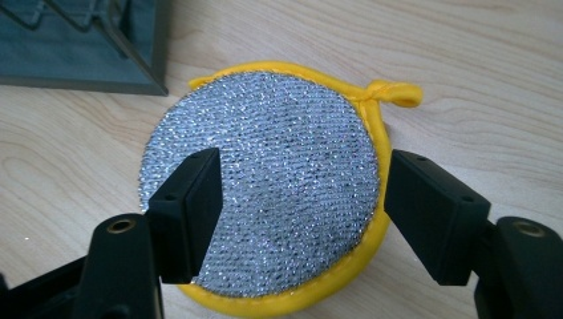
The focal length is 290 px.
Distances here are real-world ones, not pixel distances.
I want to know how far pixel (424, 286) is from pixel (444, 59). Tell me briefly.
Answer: That's roughly 12.4 cm.
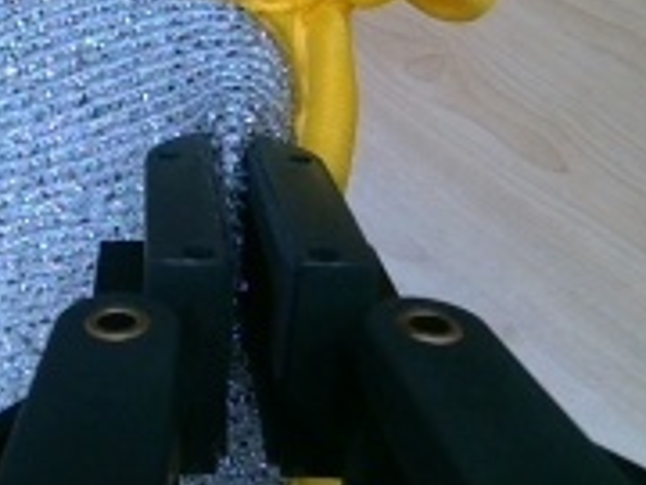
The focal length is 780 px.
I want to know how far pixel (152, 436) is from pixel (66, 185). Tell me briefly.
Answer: That's roughly 4.5 cm.
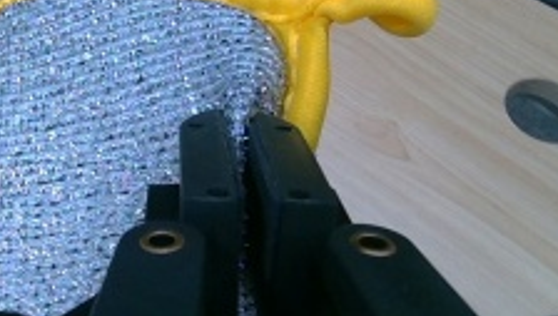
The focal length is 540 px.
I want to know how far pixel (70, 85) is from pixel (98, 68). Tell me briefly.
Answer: That's roughly 0.6 cm.
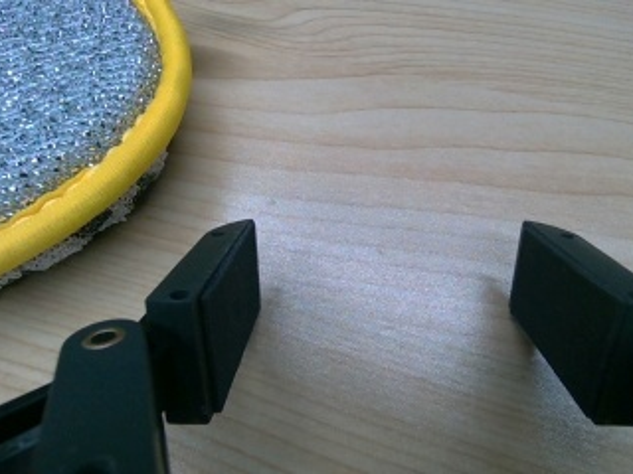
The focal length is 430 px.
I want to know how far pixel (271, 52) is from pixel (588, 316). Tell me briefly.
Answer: That's roughly 13.3 cm.
